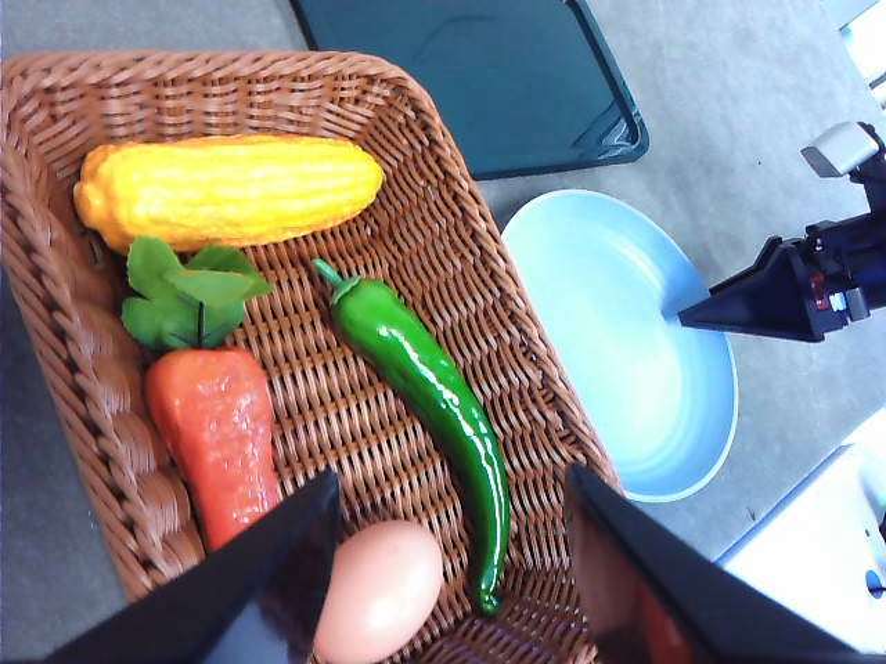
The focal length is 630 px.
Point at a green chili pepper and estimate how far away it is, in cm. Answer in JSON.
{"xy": [427, 385], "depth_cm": 29.2}
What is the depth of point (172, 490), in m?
0.226
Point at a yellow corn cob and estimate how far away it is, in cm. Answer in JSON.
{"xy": [227, 188], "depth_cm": 25.2}
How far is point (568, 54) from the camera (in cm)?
51.2
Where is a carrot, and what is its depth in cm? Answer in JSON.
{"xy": [219, 437], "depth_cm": 23.3}
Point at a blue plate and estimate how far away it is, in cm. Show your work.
Pixel: (631, 361)
Endpoints: (567, 190), (709, 479)
Size in the image = sqrt((709 - 567)^2 + (479 - 190)^2) = 322 px
Physical size ≈ 20.6 cm
Depth = focal length * physical size / size in the image = 630 * 20.6 / 322 = 40.3 cm
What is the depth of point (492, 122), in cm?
43.2
